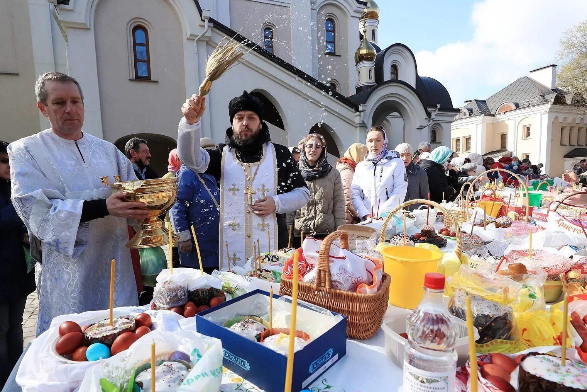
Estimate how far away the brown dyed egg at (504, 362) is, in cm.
92.7
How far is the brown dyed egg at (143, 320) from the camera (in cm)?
120.4
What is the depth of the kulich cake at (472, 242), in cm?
224.2
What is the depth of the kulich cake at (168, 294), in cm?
142.5
